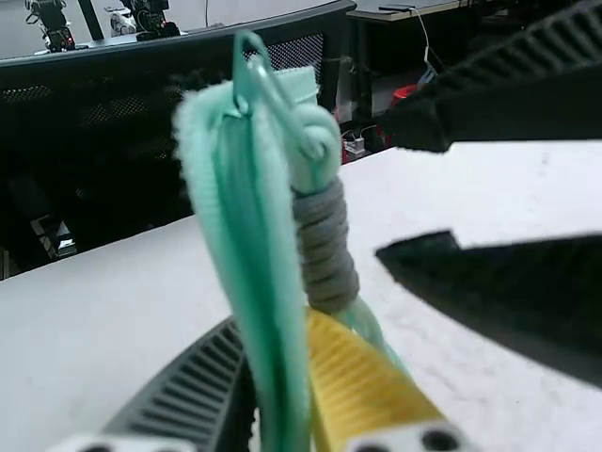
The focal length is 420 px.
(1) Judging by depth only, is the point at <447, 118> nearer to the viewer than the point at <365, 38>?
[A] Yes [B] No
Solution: A
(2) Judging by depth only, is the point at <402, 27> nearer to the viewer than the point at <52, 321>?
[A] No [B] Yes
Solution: A
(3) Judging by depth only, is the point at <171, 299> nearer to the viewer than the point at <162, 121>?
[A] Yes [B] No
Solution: A
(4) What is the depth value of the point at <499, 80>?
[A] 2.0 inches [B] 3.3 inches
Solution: B
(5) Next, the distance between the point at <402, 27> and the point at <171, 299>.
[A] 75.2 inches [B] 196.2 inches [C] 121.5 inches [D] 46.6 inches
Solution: A
